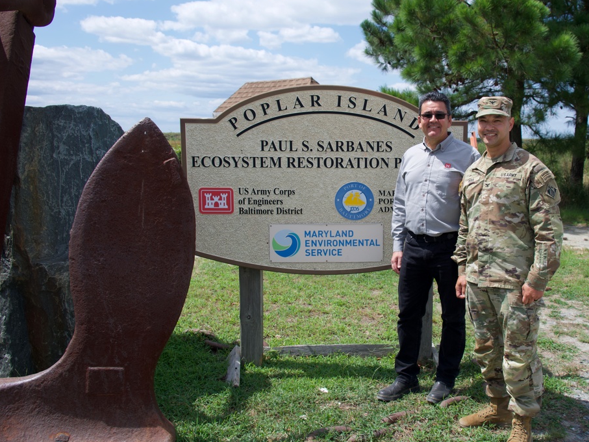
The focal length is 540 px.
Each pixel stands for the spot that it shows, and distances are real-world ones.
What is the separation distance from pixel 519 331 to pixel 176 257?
1638mm

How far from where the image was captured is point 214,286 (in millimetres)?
5857

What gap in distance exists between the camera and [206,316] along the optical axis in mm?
4860

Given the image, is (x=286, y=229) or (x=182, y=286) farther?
(x=286, y=229)

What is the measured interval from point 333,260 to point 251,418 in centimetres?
119

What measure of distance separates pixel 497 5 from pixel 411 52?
85.5 inches

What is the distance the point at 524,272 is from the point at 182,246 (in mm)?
1606

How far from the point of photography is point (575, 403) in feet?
10.5

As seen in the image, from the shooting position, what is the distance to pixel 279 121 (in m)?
3.57

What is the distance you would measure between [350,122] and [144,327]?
1.98 meters

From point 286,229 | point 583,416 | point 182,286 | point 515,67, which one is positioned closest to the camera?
point 182,286

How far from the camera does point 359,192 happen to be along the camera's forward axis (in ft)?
12.0

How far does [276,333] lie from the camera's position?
14.8 ft

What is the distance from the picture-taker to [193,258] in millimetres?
2384

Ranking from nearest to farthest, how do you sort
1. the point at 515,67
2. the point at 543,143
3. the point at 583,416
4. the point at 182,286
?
1. the point at 182,286
2. the point at 583,416
3. the point at 515,67
4. the point at 543,143

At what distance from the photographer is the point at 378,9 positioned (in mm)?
10996

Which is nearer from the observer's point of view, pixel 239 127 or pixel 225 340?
pixel 239 127

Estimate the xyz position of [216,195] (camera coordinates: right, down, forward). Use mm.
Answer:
(-517, -170, 3603)

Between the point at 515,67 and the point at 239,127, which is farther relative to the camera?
the point at 515,67

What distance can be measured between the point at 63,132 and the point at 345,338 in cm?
261

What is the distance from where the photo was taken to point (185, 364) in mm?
3757

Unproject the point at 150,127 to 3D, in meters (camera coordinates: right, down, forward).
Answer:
(-0.58, -0.38, 2.20)

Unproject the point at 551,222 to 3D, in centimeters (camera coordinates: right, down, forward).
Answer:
(117, 1, 247)
